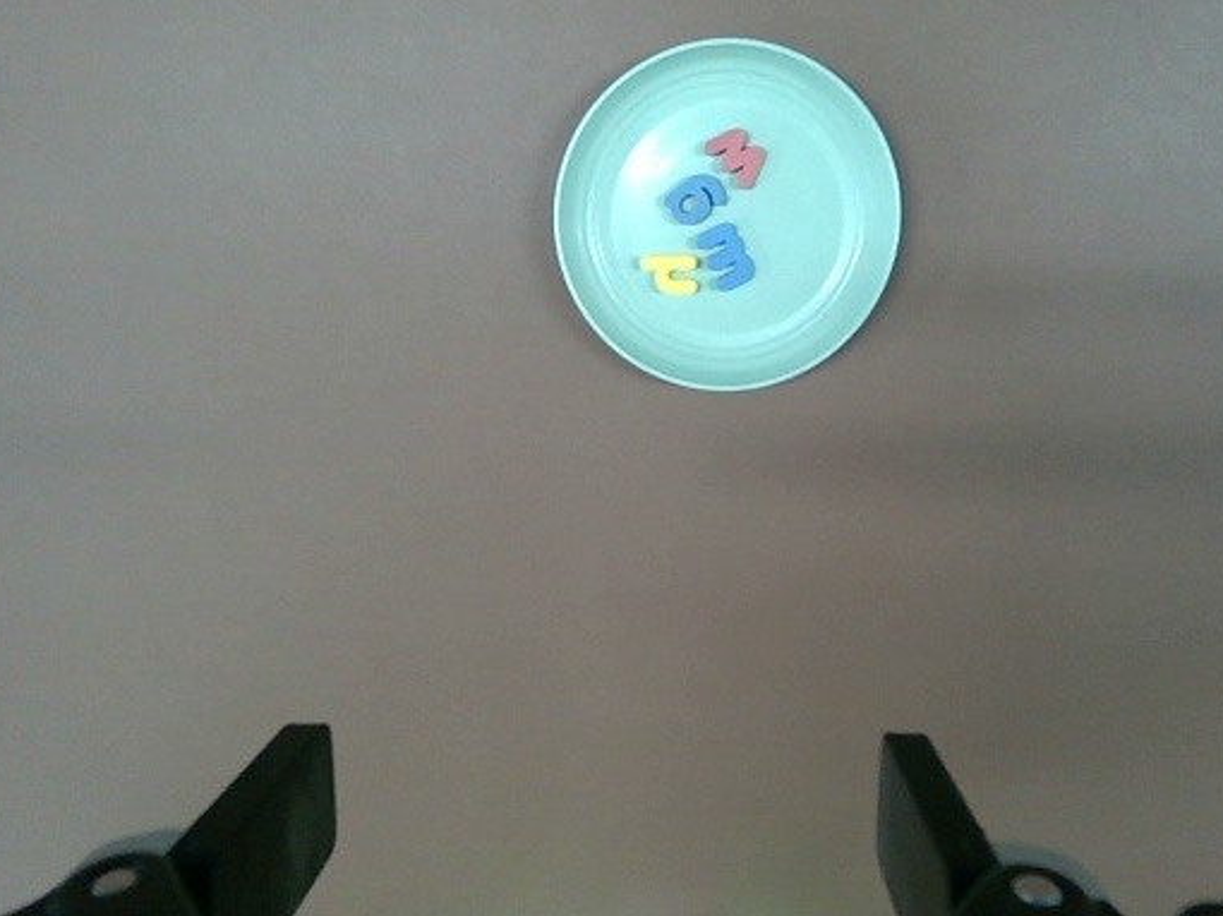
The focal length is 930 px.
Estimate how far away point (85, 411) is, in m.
0.608
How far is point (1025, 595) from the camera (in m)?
0.610
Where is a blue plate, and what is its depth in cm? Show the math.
Position in the image: (725, 202)
Endpoints: (605, 92), (849, 336)
Apparent span = sqrt((849 - 605)^2 + (336 - 92)^2) = 345 px
Physical span ≈ 19.9 cm
Depth = focal length * physical span / apparent span = 930 * 19.9 / 345 = 53.6 cm
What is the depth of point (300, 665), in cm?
64.6
